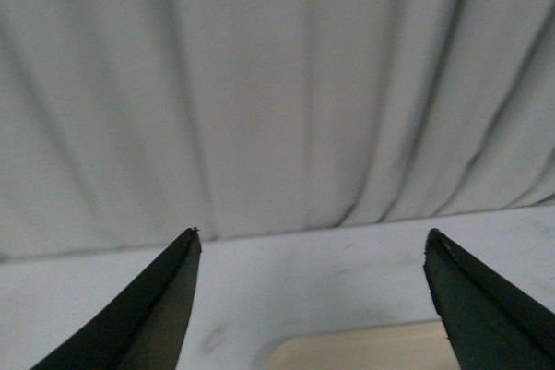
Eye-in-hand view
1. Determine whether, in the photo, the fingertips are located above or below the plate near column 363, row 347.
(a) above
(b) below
(a)
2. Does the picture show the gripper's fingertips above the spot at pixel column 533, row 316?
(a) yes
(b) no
(a)
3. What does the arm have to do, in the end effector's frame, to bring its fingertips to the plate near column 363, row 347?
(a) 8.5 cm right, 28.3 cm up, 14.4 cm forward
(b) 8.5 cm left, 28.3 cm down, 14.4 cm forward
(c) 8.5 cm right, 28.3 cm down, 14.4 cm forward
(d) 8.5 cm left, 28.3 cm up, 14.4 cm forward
(c)
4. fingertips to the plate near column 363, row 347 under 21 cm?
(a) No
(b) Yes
(a)
